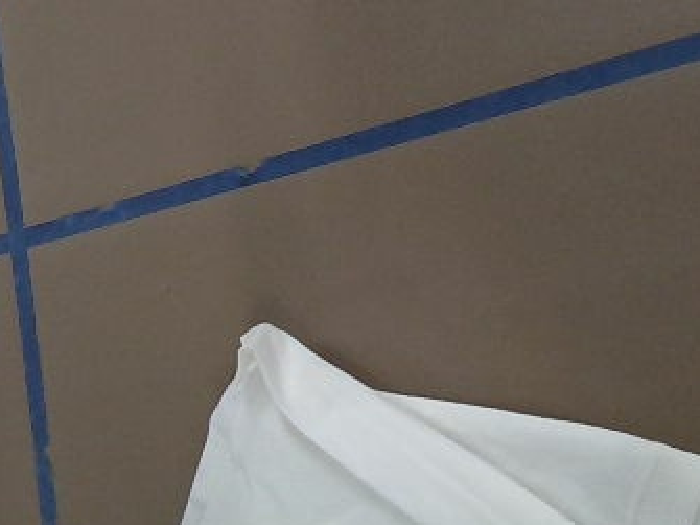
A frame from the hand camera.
[request] Distance between the surface at <230, 448> and the surface at <644, 249> please
(in mm) Number only.
[reply] 190
[request] Which is the closer of the two, the surface at <615, 293> or the surface at <103, 490>?
[reply] surface at <615, 293>
[request] what is distance between the surface at <28, 339> and the surface at <615, 293>
(in mm) Number only.
[reply] 275
[request] Taking 200 millimetres as the threshold, is the surface at <613, 400> beyond it from the camera?
[reply] Yes.
[request] Distance of the surface at <644, 249> from the lens? (in mm) Number only.
[reply] 355
[request] How far is the surface at <230, 448> from me, looking through this camera? (in mm) Number only.
[reply] 412
[request] What's the 3D distance the surface at <613, 400> to the surface at <103, 490>? (in mm) Number only.
[reply] 233
